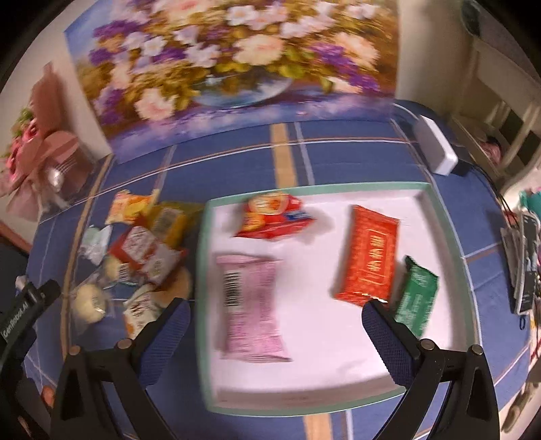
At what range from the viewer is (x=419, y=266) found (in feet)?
0.581

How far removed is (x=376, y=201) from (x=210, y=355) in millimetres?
264

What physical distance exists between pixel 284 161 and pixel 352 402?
0.309 m

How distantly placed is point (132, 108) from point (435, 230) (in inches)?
21.02

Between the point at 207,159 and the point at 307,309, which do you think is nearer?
the point at 307,309

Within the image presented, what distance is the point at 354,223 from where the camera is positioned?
0.227 meters

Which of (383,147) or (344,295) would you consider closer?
(344,295)

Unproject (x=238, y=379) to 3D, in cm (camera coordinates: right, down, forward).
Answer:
(-3.7, 14.5, 17.5)

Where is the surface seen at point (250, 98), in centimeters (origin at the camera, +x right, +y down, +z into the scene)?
(-3.9, -23.5, 29.1)

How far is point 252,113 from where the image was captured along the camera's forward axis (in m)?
0.314

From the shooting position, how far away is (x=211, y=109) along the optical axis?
30.0 centimetres

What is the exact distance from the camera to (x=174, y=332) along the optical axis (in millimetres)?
82

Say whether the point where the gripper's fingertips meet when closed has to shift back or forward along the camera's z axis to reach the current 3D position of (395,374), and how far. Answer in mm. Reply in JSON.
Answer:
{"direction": "back", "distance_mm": 67}

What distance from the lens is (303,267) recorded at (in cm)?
21.8

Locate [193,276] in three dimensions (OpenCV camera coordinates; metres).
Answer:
(-0.095, 0.045, 0.230)

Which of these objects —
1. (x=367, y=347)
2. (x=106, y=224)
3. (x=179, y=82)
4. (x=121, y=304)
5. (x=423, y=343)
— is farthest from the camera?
(x=106, y=224)

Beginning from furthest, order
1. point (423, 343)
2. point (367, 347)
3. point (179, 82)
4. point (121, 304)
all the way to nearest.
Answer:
point (179, 82)
point (121, 304)
point (367, 347)
point (423, 343)

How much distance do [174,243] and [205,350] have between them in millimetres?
123

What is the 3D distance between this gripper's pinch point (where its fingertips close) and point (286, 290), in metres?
0.083

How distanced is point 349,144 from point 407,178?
0.108 metres

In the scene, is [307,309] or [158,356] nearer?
[158,356]

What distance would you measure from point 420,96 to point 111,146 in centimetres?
75.0

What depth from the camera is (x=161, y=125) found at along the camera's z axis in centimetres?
30.9

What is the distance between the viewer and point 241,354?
0.160m

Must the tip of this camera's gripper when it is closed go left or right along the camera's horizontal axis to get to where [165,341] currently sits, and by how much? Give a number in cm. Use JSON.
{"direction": "left", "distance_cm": 4.8}

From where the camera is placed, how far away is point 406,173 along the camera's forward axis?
26.1 centimetres

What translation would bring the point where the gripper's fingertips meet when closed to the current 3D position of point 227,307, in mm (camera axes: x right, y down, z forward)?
(-43, 25, 47)
